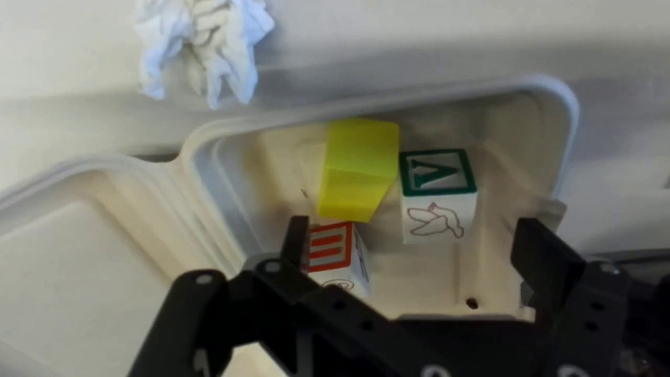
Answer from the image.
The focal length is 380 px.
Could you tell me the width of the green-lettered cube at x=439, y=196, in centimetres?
about 3.1 centimetres
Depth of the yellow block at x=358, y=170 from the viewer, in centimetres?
about 16.3 centimetres
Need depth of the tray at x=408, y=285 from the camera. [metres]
about 0.255 metres
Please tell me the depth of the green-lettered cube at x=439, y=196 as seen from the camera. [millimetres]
about 161 millimetres
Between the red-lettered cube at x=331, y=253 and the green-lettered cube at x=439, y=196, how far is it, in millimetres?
about 66 millimetres
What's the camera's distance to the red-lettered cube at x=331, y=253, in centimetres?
about 19.7 centimetres
